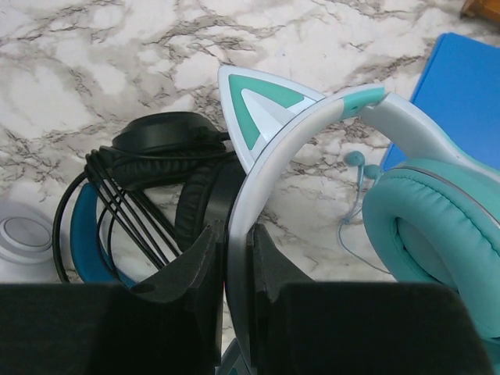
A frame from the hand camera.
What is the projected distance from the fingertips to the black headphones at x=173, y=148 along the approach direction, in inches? 3.9
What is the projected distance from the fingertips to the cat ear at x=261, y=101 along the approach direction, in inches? 1.8
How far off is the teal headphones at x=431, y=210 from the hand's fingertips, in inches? 3.4
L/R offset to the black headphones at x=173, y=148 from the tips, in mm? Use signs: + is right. -55
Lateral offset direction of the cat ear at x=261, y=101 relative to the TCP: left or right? right
